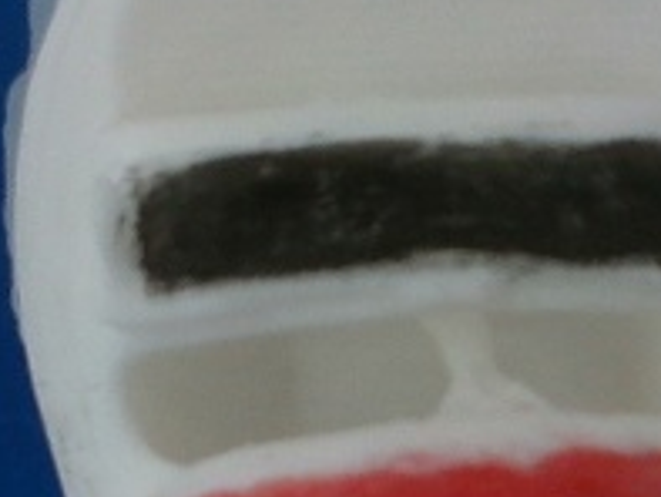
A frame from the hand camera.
the camera and the point at (548, 52) more than 6 centimeters apart? Answer: Yes.
From the camera's point of view, is the point at (8, 115) or the shoe seen at (397, 85) farther away? Answer: The point at (8, 115).
If I'm looking through this camera, how far away is the point at (454, 253)? Answer: About 10.0 centimeters.
please estimate depth for the point at (55, 293) Answer: About 11.1 centimeters.
If I'm looking through this camera, how far away is the point at (659, 360)? Answer: About 10.7 centimeters.
is the point at (572, 485) closer than 5 centimeters to the camera Answer: No.
Please tell me the depth of the point at (176, 455) as seen from the camera. Answer: About 10.5 centimeters.
